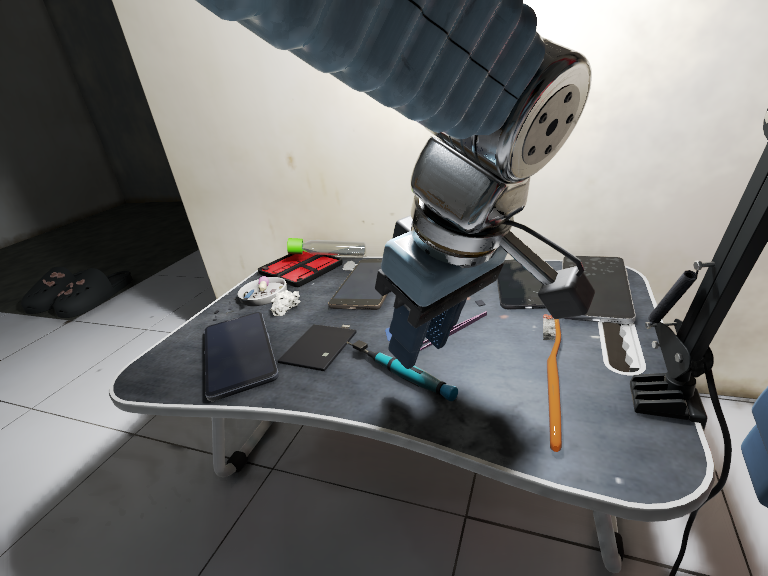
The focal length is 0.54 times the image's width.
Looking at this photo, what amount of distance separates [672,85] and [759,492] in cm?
50.6

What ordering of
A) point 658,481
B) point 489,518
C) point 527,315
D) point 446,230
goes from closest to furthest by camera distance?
point 446,230, point 658,481, point 527,315, point 489,518

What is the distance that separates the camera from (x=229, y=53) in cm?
67.3

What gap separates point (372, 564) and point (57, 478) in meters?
0.557

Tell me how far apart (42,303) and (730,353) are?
5.577 feet

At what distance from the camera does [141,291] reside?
1.368 m

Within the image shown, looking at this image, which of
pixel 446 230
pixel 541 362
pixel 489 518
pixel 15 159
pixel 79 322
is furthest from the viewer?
pixel 15 159

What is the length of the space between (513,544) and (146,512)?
513 millimetres

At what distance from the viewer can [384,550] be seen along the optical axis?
0.530 metres

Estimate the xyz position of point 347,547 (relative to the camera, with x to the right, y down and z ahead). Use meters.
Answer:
(-0.046, 0.326, 0.540)

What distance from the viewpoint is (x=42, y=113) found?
2.209 meters

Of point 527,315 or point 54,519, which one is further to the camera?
point 54,519

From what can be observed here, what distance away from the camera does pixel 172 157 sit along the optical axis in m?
0.802

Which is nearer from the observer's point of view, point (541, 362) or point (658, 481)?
point (658, 481)

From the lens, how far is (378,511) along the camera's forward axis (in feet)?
1.897

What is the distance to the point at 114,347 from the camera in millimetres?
1070

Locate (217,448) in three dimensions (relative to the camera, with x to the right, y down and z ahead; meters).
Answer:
(-0.233, 0.225, 0.602)

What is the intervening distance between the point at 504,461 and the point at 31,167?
2.734 meters

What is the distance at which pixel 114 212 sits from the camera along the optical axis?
2.465m

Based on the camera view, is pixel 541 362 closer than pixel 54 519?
Yes

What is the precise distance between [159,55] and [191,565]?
0.768 metres

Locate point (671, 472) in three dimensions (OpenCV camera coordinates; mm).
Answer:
(206, 132, 308)

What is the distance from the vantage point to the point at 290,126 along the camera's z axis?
697 millimetres
